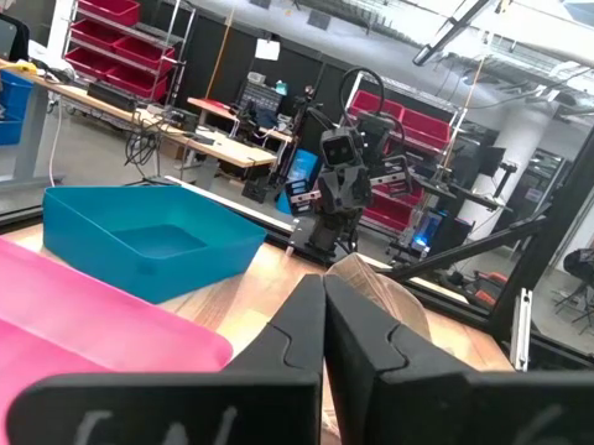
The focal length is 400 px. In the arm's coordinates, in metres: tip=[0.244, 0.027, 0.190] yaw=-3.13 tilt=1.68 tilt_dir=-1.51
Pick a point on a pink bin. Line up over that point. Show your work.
Pink bin: at (4, 320)
Going straight down, the gripper lands: below the image
Gap right in the image ≈ -0.196 m
Gap up in the image ≈ 0.214 m
Image right, in the arm's axes = (cos(yaw), sin(yaw)) = (cos(-3.13), sin(-3.13)) = (-1.000, -0.012)
Image up, in the arm's axes = (-sin(yaw), cos(yaw)) = (0.012, -1.000)
Move = gap right × image right + gap up × image up = -0.196 × (-1.000, -0.012) + 0.214 × (0.012, -1.000) = (0.199, -0.212) m
Target = tip + move = (0.244, 0.027) + (0.199, -0.212) = (0.443, -0.185) m
Distance to move = √(0.199² + (-0.212)²) = 0.291 m
Lined up to begin with (within 0.02 m)? 0.291 ≥ 0.02, so no
